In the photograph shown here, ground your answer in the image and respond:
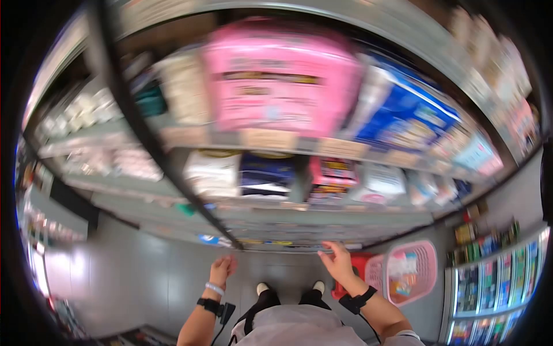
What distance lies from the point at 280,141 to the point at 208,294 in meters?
0.424

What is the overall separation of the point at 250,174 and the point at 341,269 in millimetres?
320

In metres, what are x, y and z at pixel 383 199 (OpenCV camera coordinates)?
(0.218, 0.041, 0.353)

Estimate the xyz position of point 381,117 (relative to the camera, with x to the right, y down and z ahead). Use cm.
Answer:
(9.3, -6.2, 14.7)

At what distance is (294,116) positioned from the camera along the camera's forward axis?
0.542 feet

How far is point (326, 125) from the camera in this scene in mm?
174

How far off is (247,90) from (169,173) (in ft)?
0.745

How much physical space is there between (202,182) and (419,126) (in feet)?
1.112

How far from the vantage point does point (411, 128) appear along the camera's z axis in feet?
0.478

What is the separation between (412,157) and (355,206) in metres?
0.193

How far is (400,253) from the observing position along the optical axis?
0.793 metres

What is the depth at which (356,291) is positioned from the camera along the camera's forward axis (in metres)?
0.356

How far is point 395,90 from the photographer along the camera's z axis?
11.5 cm

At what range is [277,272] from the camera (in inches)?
58.15

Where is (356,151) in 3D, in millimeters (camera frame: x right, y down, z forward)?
(85, -36, 200)

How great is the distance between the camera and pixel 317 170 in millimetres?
294

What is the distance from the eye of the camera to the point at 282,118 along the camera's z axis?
16.7cm
